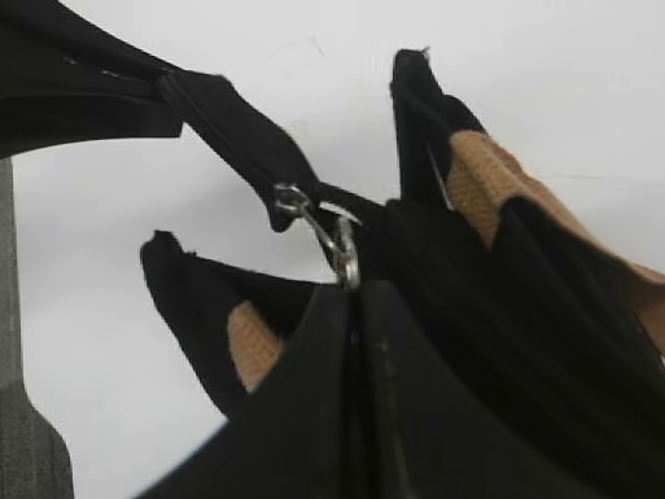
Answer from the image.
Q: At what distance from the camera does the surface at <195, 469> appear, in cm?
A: 6.8
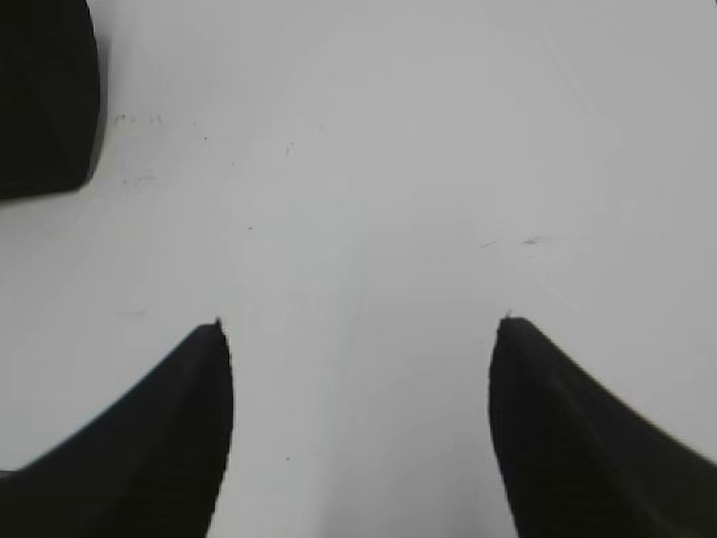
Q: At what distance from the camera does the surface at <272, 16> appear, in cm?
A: 49.6
